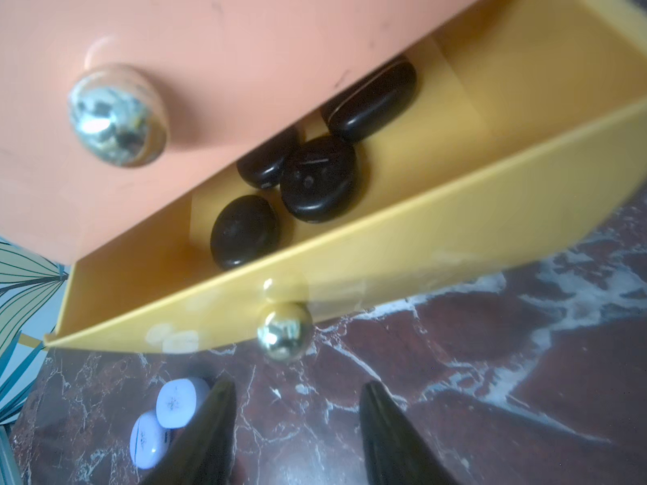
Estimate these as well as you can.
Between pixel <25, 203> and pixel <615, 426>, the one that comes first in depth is pixel <25, 203>.
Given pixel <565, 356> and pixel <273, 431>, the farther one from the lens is pixel <273, 431>.
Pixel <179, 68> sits 5.8 cm from the camera.
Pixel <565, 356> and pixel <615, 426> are 3.4 cm apart.
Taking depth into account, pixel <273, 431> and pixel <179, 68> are 26.5 cm apart.
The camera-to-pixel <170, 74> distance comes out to 5.9 cm.
